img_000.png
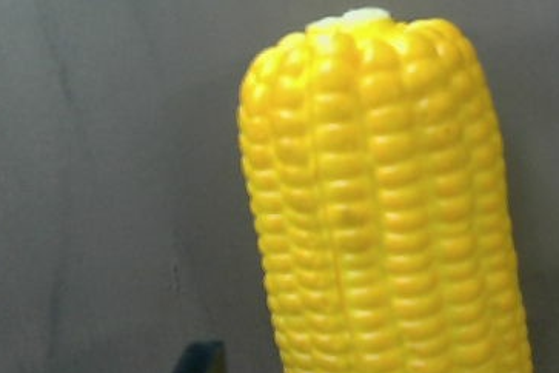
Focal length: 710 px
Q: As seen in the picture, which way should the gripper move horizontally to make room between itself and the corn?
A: right
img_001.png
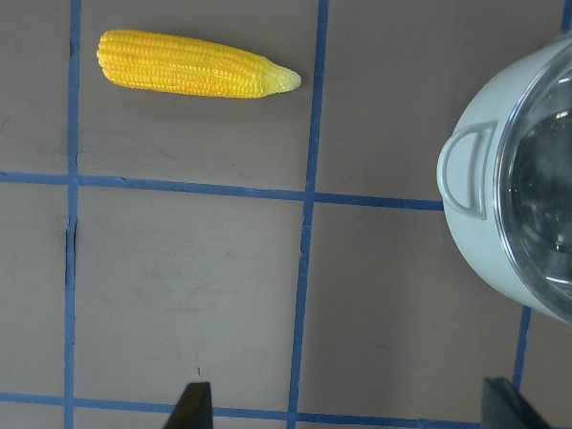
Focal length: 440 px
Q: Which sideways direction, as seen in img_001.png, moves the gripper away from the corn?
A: right
